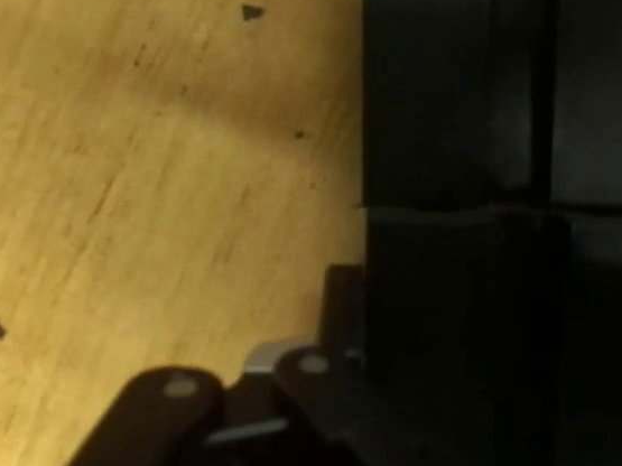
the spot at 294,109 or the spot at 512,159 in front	The spot at 512,159.
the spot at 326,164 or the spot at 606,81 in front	The spot at 606,81.
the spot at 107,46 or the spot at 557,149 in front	The spot at 557,149.
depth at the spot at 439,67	0.14m.
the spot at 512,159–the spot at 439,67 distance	0.02m.
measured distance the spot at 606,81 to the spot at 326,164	0.07m.
